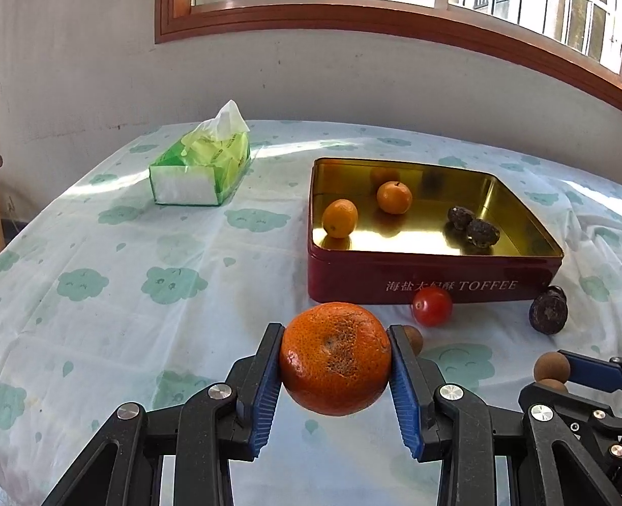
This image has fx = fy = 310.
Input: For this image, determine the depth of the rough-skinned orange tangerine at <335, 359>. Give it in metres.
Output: 0.09 metres
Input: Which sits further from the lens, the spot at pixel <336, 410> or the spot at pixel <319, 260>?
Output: the spot at pixel <319, 260>
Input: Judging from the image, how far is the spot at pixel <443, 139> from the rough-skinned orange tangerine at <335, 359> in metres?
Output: 0.65 metres
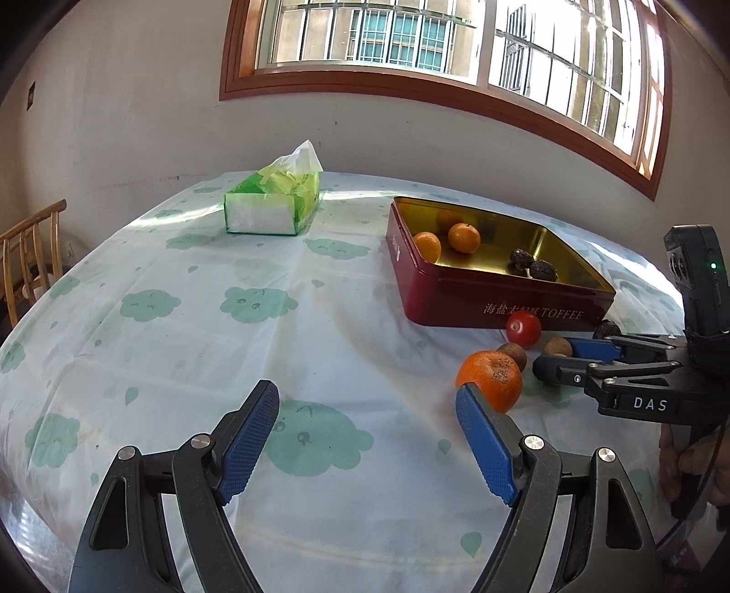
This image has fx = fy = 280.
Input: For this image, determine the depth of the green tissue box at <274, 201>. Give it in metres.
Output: 0.29 metres
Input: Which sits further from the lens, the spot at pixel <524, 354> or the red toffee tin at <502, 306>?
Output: the red toffee tin at <502, 306>
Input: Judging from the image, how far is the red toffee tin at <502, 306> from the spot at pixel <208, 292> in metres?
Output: 0.25 metres
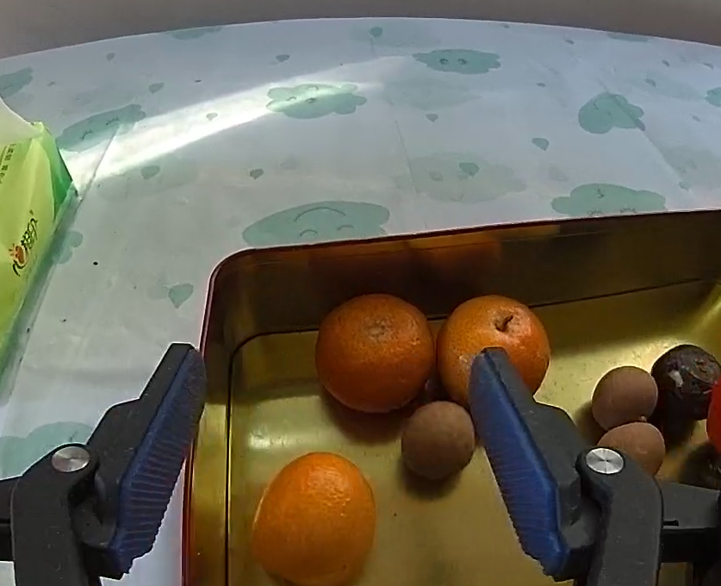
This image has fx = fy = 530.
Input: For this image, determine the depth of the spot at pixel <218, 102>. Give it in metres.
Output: 0.33 metres
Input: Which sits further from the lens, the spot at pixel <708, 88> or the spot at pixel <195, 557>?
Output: the spot at pixel <708, 88>
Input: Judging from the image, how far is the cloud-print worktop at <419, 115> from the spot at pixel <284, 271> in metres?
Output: 0.18 metres
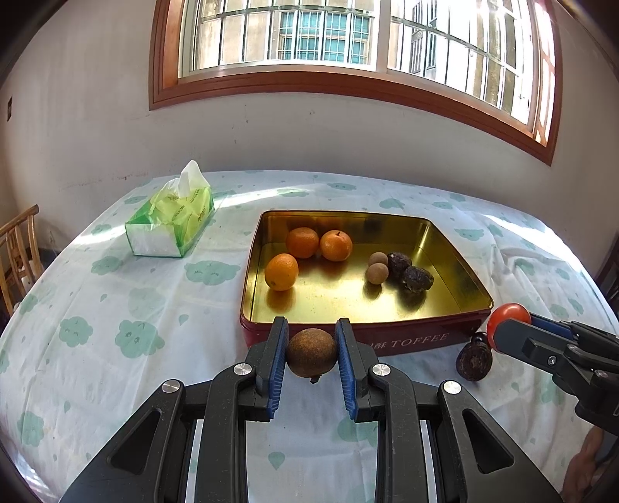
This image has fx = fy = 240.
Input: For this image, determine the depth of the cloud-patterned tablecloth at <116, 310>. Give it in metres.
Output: 0.20 metres
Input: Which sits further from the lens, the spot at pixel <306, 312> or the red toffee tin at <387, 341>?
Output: the spot at pixel <306, 312>
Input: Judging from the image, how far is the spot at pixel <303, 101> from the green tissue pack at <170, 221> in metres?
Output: 0.53 metres
